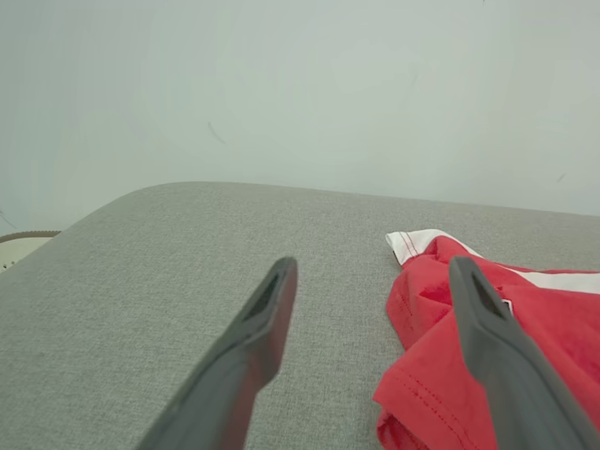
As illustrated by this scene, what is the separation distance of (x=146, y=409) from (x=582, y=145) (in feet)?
2.04

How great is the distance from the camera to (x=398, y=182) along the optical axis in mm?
598

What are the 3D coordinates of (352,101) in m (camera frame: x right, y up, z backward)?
(0.076, 0.181, -0.562)

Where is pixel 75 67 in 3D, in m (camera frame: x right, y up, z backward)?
(-0.334, 0.237, -0.628)

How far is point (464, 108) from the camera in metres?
0.53

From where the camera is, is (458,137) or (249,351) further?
(458,137)

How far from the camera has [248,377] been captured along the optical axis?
0.08 metres

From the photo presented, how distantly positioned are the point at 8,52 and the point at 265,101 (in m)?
0.40

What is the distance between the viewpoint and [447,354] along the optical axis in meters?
0.16

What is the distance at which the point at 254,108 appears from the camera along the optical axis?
1.958 ft

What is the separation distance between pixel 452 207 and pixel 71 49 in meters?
0.59

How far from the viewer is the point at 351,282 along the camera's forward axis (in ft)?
0.93

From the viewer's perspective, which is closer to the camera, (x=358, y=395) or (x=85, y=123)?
(x=358, y=395)

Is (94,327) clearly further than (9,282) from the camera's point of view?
No

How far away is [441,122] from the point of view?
1.789 feet

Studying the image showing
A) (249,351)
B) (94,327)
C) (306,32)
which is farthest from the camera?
(306,32)

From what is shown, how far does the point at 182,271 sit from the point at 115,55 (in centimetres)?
44.8

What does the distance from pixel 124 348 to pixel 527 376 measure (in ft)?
0.79

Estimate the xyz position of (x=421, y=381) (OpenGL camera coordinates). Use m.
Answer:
(0.051, -0.068, -0.159)

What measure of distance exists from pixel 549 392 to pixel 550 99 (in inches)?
22.92

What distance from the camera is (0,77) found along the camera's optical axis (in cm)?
66.1

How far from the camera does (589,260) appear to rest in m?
0.30

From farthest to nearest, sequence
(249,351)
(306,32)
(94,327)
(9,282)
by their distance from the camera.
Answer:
(306,32) → (9,282) → (94,327) → (249,351)
